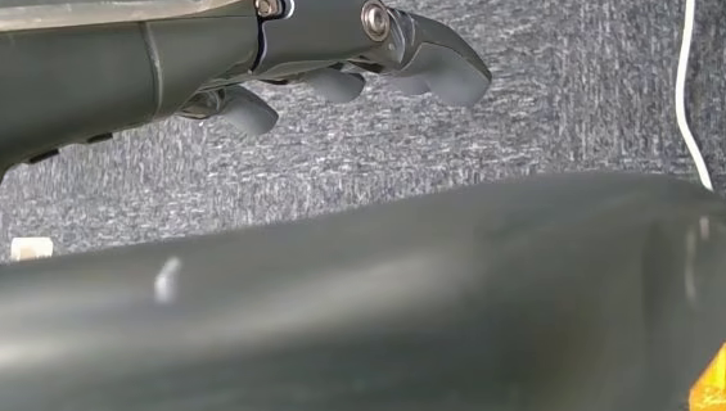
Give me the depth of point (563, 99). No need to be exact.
Approximately 63 cm.
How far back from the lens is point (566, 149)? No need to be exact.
Depth: 63 cm.
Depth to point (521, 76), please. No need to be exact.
About 65 cm.
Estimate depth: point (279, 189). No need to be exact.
I'd say 76 cm.
